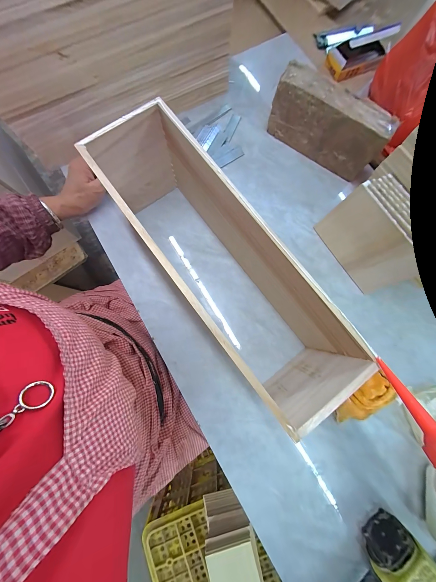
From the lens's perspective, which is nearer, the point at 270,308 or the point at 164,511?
the point at 270,308

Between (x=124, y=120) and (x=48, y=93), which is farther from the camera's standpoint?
(x=48, y=93)

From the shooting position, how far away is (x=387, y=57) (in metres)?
0.405

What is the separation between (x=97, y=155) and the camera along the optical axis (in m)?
0.264

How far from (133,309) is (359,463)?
47.2 centimetres

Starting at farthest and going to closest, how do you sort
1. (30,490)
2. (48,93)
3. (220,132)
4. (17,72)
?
(220,132) → (48,93) → (17,72) → (30,490)

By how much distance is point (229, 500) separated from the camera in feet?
2.051

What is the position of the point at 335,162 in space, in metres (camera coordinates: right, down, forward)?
(0.227, -0.248, 0.402)

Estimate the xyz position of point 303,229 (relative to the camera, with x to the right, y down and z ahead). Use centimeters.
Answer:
(16.6, -11.9, 40.5)

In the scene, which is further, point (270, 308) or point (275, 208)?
point (275, 208)

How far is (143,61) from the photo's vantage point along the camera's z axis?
0.344 m

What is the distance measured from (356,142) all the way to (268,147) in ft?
0.528

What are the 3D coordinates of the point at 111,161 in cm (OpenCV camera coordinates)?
(-14.5, -17.6, 28.4)

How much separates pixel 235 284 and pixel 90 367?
0.253 metres

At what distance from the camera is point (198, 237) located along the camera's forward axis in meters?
0.398

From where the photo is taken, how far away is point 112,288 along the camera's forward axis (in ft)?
1.495

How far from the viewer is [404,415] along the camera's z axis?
1.136 feet

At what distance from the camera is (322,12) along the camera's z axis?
493 millimetres

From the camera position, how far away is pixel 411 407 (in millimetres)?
177

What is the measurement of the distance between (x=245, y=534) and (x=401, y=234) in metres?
0.778

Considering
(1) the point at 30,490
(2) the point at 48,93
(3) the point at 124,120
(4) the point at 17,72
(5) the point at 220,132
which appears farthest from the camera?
(5) the point at 220,132

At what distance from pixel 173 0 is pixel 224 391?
592 millimetres

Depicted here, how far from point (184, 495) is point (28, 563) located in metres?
0.828
